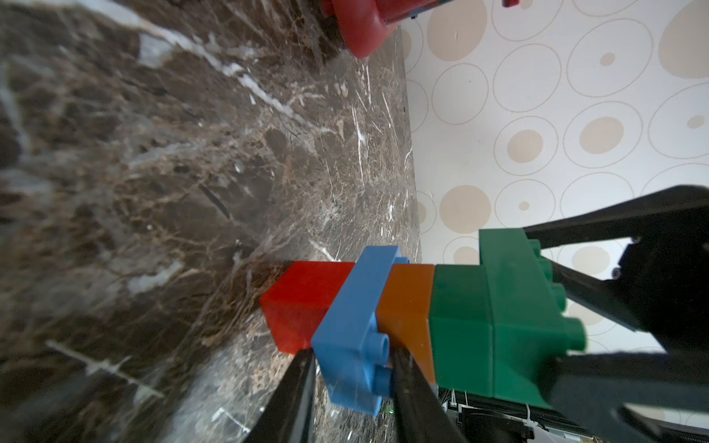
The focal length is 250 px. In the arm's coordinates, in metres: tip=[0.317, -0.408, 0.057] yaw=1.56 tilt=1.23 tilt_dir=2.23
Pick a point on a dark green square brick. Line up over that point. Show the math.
Dark green square brick: pixel (461, 326)
Going straight down, the gripper lands at: (351, 361)
Offset right in the image: about 0.001 m
Offset up in the image: about 0.016 m
Image right, in the arm's axes = (cos(yaw), sin(yaw)) = (cos(1.56), sin(1.56)) = (0.011, 1.000)
Image up, in the arm's axes = (-sin(yaw), cos(yaw)) = (-1.000, 0.011)
Move = offset right * image right + offset up * image up = 0.001 * (0.011, 1.000) + 0.016 * (-1.000, 0.011) = (-0.016, 0.001) m
Goal = tip + move = (0.317, -0.408) + (-0.016, 0.001) = (0.301, -0.407) m
Distance to move = sqrt((-0.016)^2 + 0.001^2) = 0.016 m
Lined up before the move (within 0.02 m)? 0.016 < 0.02, so yes
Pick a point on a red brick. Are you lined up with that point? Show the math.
Red brick: pixel (302, 302)
Going straight down, the gripper lands at: (351, 361)
Offset right in the image: about 0.002 m
Offset up in the image: about 0.019 m
Image right, in the arm's axes = (cos(yaw), sin(yaw)) = (cos(1.56), sin(1.56)) = (0.011, 1.000)
Image up, in the arm's axes = (-sin(yaw), cos(yaw)) = (-1.000, 0.011)
Move = offset right * image right + offset up * image up = 0.002 * (0.011, 1.000) + 0.019 * (-1.000, 0.011) = (-0.019, 0.002) m
Goal = tip + move = (0.317, -0.408) + (-0.019, 0.002) = (0.298, -0.406) m
Distance to move = sqrt((-0.019)^2 + 0.002^2) = 0.019 m
Lined up (within 0.02 m)? 0.019 < 0.02, so yes
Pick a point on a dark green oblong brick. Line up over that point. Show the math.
Dark green oblong brick: pixel (522, 306)
Going straight down, the gripper lands at: (351, 361)
Offset right in the image: about 0.007 m
Offset up in the image: about 0.022 m
Image right, in the arm's axes = (cos(yaw), sin(yaw)) = (cos(1.56), sin(1.56)) = (0.011, 1.000)
Image up, in the arm's axes = (-sin(yaw), cos(yaw)) = (-1.000, 0.011)
Move = offset right * image right + offset up * image up = 0.007 * (0.011, 1.000) + 0.022 * (-1.000, 0.011) = (-0.022, 0.007) m
Goal = tip + move = (0.317, -0.408) + (-0.022, 0.007) = (0.295, -0.401) m
Distance to move = sqrt((-0.022)^2 + 0.007^2) = 0.023 m
Lined up before the move (within 0.02 m)? 0.023 >= 0.02, so no
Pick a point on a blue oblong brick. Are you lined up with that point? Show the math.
Blue oblong brick: pixel (353, 326)
Going straight down, the gripper lands at: (351, 361)
Offset right in the image: about -0.008 m
Offset up in the image: about 0.015 m
Image right, in the arm's axes = (cos(yaw), sin(yaw)) = (cos(1.56), sin(1.56)) = (0.011, 1.000)
Image up, in the arm's axes = (-sin(yaw), cos(yaw)) = (-1.000, 0.011)
Move = offset right * image right + offset up * image up = -0.008 * (0.011, 1.000) + 0.015 * (-1.000, 0.011) = (-0.015, -0.008) m
Goal = tip + move = (0.317, -0.408) + (-0.015, -0.008) = (0.302, -0.416) m
Distance to move = sqrt((-0.015)^2 + (-0.008)^2) = 0.017 m
Lined up (within 0.02 m)? 0.017 < 0.02, so yes
